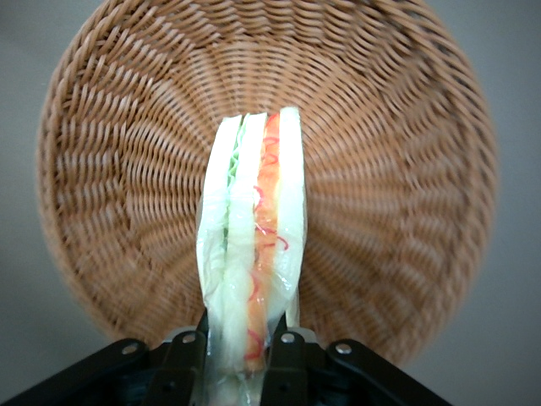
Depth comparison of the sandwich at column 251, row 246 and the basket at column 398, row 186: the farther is the basket.
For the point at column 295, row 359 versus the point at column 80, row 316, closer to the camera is the point at column 295, row 359.
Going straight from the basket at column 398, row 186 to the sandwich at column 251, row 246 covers 136 mm.
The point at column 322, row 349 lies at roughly 119 mm from the camera.
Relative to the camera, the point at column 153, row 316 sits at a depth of 250 mm.
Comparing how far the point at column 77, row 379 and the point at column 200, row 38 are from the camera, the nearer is the point at column 77, row 379.
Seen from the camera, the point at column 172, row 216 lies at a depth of 257 mm.
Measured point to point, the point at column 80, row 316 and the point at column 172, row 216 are 138 mm apart.
